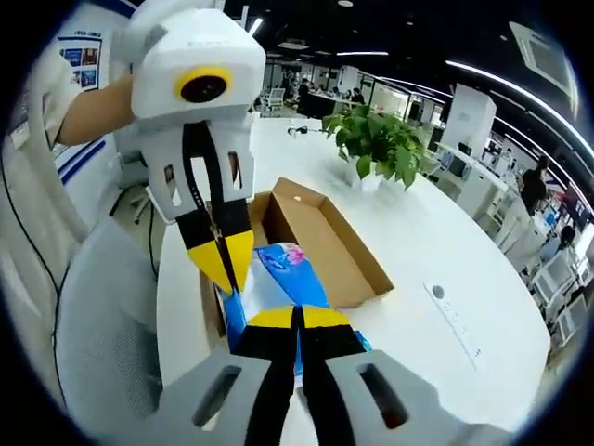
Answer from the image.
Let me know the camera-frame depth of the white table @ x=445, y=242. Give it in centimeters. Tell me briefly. Roughly 51.1 cm from the viewpoint.
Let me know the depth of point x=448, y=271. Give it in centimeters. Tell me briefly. Roughly 41.6 cm from the viewpoint.
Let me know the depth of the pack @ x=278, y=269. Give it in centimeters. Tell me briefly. Roughly 15.4 cm from the viewpoint.
